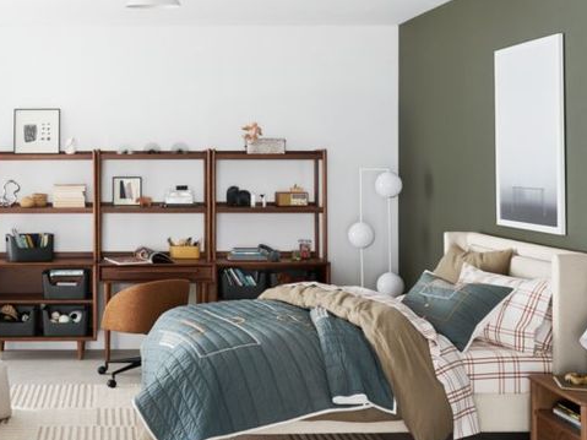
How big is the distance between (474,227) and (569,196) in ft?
4.37

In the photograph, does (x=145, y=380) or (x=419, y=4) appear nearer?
(x=145, y=380)

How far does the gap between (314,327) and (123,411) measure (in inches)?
62.4

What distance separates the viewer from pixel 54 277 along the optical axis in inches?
281

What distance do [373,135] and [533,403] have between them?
3805 millimetres

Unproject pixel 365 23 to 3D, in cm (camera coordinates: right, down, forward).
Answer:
(59, -159, 766)

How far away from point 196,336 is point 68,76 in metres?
3.80

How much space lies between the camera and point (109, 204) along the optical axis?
24.7 feet

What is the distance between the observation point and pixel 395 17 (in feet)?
24.2

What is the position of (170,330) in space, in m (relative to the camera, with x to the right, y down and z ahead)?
(-0.63, 0.57, 4.78)

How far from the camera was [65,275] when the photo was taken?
23.5ft

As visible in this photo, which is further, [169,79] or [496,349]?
[169,79]

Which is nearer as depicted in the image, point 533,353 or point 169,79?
point 533,353

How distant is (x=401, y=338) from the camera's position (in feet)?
14.1

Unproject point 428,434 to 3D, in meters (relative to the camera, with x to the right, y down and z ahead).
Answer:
(0.60, 0.95, 4.16)

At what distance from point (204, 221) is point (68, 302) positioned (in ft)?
4.23

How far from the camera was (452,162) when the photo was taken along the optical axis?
260 inches

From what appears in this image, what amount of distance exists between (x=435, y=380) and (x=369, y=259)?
11.7ft

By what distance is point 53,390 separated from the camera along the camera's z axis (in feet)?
19.9

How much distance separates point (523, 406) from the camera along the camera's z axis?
441 centimetres

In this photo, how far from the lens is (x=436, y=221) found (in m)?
6.93
